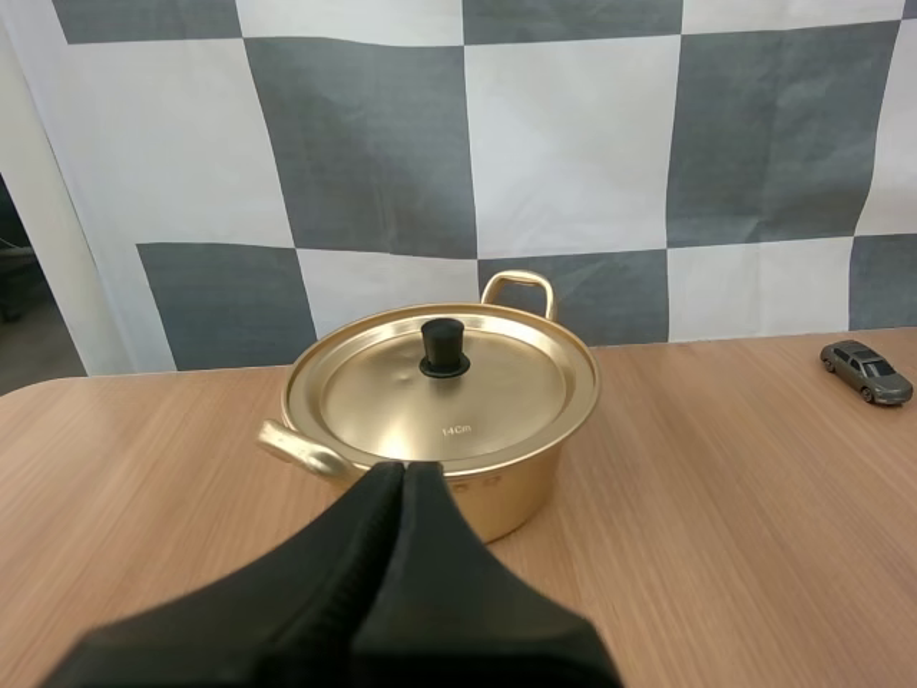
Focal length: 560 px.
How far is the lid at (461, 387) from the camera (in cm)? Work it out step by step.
Real span ≈ 16.6 cm
Opposite edges: (285, 393), (598, 384)
Apparent span = sqrt((598 - 285)^2 + (393 - 384)^2) = 313 px
Depth = focal length * real span / apparent span = 560 * 16.6 / 313 = 29.7 cm
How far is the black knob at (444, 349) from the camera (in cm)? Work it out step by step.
Real span ≈ 3.1 cm
Opposite edges: (444, 318), (444, 377)
Apparent span = 377 - 318 = 59 px
Depth = focal length * real span / apparent span = 560 * 3.1 / 59 = 29.4 cm
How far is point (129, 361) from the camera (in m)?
0.557
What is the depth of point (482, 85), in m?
0.413
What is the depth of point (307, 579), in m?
0.068
